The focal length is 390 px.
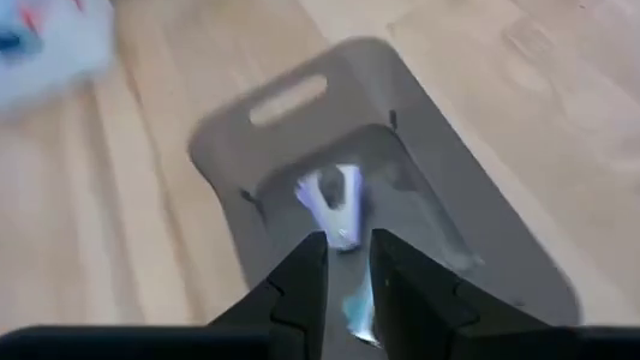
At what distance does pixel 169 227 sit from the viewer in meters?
0.316

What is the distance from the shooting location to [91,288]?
31.1 centimetres

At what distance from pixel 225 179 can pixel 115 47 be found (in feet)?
0.944

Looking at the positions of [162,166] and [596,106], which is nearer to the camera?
[596,106]

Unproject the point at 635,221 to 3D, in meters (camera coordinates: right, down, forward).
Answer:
(0.185, 0.024, 0.232)

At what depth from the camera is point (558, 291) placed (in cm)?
22.7

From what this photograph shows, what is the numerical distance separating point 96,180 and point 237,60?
0.175m

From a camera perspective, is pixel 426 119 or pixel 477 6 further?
pixel 477 6

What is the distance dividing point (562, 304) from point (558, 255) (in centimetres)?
2.9

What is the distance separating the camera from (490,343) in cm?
4.9

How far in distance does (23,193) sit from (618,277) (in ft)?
1.616

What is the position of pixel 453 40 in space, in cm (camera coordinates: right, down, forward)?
(10.8, -11.4, 32.0)

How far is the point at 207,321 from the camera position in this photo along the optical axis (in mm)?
274

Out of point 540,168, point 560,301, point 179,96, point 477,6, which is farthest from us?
point 179,96

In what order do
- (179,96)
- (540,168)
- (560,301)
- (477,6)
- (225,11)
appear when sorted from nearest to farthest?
(560,301)
(540,168)
(477,6)
(179,96)
(225,11)

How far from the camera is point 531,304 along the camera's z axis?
22.8 cm

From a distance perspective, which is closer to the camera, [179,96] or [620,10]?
[620,10]

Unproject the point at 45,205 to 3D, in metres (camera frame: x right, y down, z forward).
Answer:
(-0.264, 0.025, 0.363)

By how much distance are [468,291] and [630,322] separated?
8.20 inches

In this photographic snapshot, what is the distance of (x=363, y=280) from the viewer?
25.7 cm

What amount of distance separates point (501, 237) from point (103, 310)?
29.6 centimetres

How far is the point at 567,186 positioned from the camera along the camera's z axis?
250mm

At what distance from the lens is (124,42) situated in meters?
0.438
